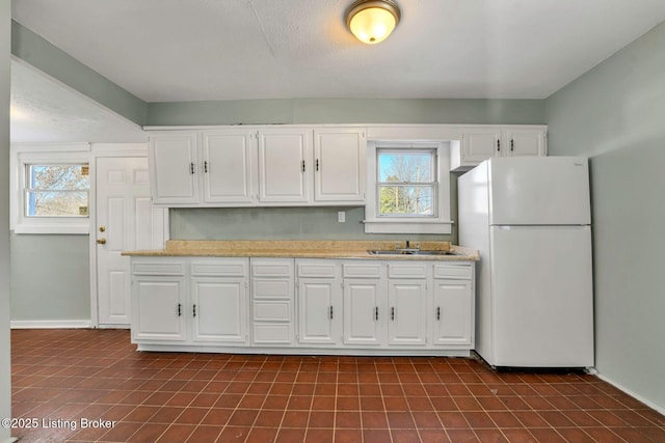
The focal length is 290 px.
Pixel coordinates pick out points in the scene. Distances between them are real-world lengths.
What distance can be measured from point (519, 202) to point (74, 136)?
14.3ft

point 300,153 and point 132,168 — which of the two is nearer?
point 300,153

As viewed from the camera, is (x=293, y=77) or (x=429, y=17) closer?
(x=429, y=17)

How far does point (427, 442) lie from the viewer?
1.54 m

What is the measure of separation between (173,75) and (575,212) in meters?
3.38

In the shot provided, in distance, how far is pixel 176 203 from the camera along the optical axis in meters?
2.84

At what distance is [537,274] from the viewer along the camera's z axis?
7.28 feet

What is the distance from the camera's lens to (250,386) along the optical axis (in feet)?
6.79

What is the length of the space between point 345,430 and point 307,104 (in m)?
2.66

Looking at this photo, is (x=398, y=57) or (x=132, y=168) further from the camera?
(x=132, y=168)

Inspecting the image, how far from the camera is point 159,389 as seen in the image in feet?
6.70

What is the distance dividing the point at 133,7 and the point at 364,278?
238 centimetres

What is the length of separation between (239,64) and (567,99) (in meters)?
2.81

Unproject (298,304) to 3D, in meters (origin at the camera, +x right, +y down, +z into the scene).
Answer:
(-0.30, 0.73, 2.54)

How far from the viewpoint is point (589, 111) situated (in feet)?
7.59

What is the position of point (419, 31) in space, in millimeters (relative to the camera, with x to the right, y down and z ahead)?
(549, -1204, 1834)

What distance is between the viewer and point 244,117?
2891 millimetres

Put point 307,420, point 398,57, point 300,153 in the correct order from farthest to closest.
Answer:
point 300,153 → point 398,57 → point 307,420

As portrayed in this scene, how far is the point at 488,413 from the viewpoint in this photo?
69.7 inches

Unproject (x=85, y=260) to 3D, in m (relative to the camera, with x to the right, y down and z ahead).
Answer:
(-2.86, 0.46, 3.36)

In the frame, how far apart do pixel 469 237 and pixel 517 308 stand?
28.2 inches

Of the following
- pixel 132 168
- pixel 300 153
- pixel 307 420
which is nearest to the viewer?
pixel 307 420

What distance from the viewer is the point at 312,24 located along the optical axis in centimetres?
178
